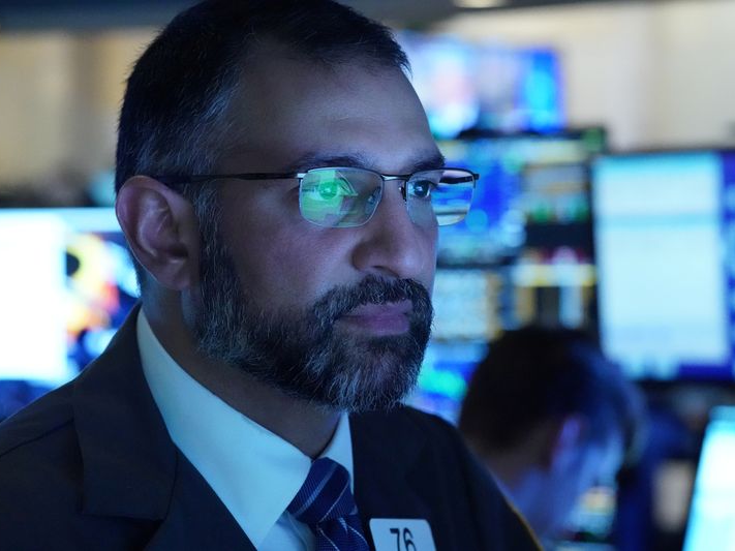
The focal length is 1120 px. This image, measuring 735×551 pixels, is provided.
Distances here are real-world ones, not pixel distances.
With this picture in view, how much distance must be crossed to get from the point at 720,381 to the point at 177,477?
185cm

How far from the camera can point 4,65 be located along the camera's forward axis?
484 centimetres

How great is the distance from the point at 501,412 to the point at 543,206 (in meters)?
0.85

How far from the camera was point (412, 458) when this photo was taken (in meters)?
1.39

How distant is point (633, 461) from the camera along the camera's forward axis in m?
2.72

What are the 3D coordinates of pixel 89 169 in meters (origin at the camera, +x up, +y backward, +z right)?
(0.45, -4.77, -1.18)

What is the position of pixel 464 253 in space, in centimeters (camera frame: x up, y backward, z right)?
(6, -292, 25)

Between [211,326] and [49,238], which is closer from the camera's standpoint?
[211,326]

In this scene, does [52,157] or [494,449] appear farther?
[52,157]

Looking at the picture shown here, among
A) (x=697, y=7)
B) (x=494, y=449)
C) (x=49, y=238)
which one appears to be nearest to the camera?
(x=494, y=449)

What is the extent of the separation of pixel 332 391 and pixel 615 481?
1822mm

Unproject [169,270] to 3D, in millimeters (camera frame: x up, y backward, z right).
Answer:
(6, -1206, -212)

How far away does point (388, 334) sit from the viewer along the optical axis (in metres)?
1.13

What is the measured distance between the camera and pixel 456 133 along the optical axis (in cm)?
294

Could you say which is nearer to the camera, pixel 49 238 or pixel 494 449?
pixel 494 449

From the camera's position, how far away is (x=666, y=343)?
272 centimetres

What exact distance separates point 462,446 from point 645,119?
3.31 metres

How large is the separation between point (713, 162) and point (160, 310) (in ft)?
5.91

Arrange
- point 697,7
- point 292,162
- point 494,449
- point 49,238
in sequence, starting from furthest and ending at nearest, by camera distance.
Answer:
point 697,7 > point 49,238 > point 494,449 > point 292,162

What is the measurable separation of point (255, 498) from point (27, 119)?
405 centimetres

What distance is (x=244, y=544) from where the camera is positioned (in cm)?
112

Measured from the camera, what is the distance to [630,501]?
9.04 feet

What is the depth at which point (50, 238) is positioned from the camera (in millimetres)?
2977
